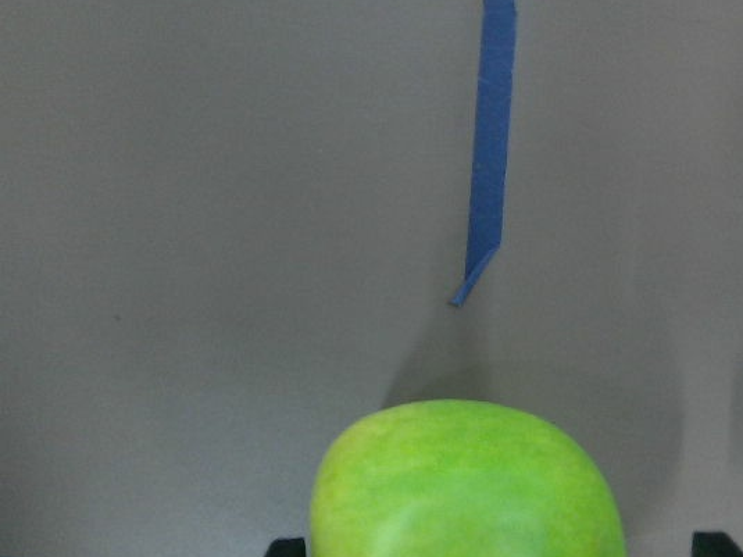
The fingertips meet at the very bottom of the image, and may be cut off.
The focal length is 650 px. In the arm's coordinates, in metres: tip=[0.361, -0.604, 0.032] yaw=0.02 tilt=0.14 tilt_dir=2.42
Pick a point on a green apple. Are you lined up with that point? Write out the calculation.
Green apple: at (467, 534)
Going straight down, the gripper lands at: (494, 550)
Offset right in the picture ≈ -0.006 m
Offset up in the picture ≈ 0.006 m
Picture right, in the arm's axes = (cos(yaw), sin(yaw)) = (cos(0.02), sin(0.02)) = (1.000, 0.020)
Picture up, in the arm's axes = (-sin(yaw), cos(yaw)) = (-0.020, 1.000)
Move = offset right × picture right + offset up × picture up = -0.006 × (1.000, 0.020) + 0.006 × (-0.020, 1.000) = (-0.006, 0.006) m
Target = tip + move = (0.361, -0.604) + (-0.006, 0.006) = (0.355, -0.598) m
Length of the move = √((-0.006)² + 0.006²) = 0.008 m
Lined up (within 0.02 m)? 0.008 < 0.02, so yes
